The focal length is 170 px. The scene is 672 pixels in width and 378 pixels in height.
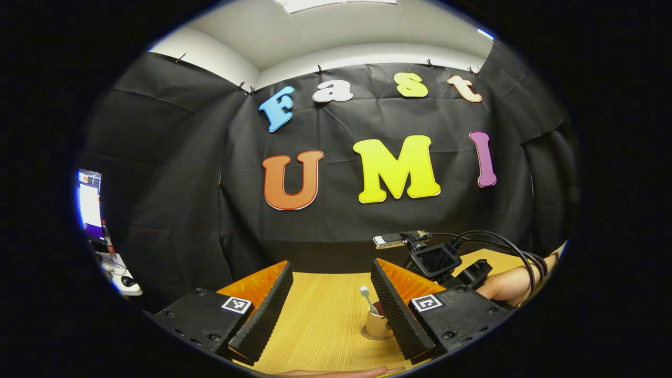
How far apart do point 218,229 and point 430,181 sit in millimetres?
911

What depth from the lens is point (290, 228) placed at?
2.141 ft

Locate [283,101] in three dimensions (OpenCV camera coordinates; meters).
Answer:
(-0.278, -0.572, 0.766)

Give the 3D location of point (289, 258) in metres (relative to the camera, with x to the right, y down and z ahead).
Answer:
(-0.186, 0.309, 0.633)

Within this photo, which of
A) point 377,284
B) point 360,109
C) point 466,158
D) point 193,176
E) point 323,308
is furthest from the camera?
point 360,109

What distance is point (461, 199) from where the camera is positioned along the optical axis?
557 mm

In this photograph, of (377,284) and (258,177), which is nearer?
(377,284)

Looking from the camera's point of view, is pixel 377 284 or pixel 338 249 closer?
pixel 377 284

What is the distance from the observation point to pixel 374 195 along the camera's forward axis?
634 mm

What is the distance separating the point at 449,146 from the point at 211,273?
1.193 meters

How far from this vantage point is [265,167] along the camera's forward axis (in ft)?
2.341

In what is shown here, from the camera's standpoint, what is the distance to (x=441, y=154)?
1.969 feet

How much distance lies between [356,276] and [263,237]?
42.8 cm

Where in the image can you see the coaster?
[367,335]

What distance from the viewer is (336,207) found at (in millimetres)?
645

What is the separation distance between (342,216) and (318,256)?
0.679 feet

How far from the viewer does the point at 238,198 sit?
63.7 cm

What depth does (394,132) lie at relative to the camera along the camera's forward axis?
652mm
